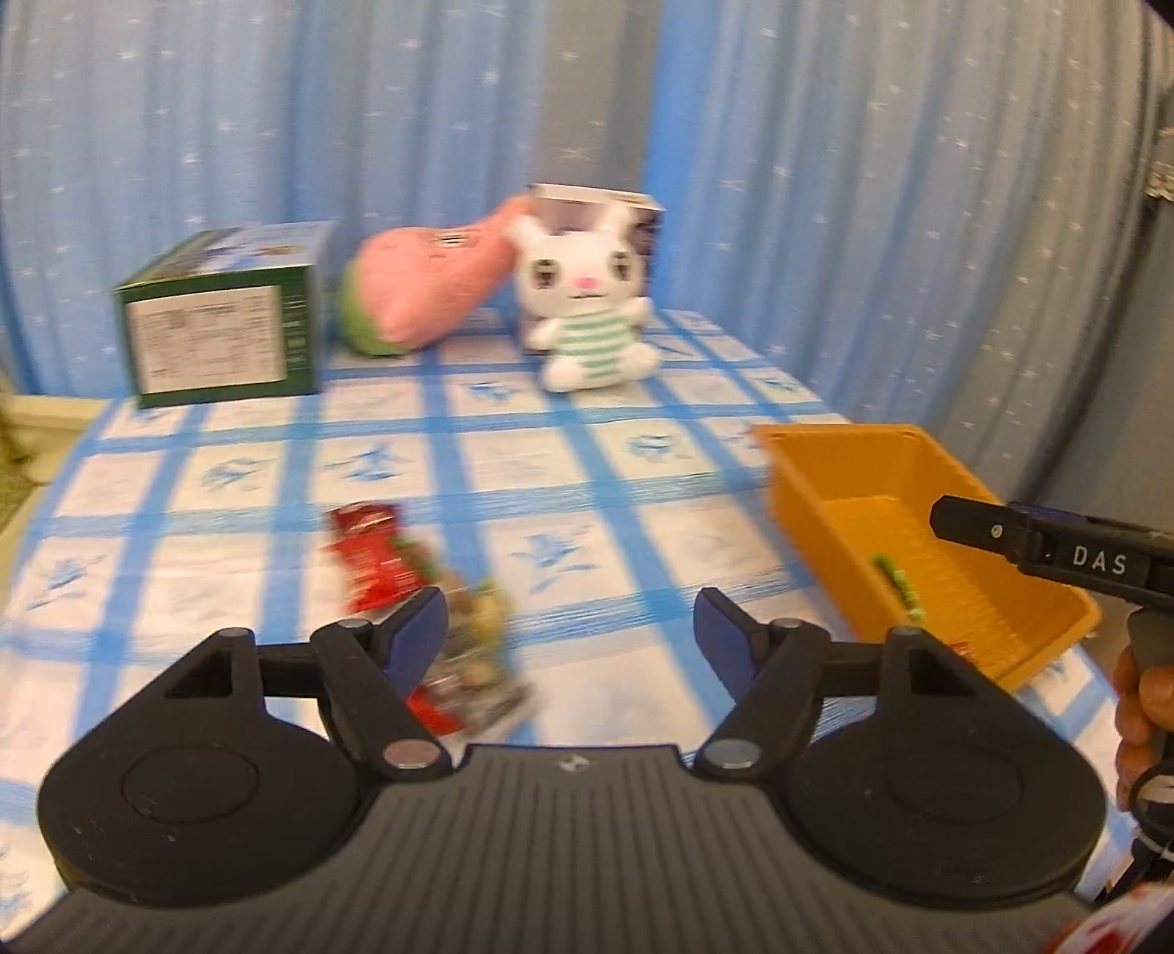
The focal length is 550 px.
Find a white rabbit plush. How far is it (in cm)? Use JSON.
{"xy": [577, 279], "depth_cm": 50.5}
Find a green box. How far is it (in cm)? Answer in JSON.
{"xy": [221, 319], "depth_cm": 41.7}
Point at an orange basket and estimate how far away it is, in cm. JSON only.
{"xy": [853, 492], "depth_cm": 46.0}
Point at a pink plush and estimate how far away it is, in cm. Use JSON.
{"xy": [417, 279], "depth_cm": 52.5}
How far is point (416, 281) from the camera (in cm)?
52.3
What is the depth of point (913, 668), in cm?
7.9
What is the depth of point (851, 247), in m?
0.769
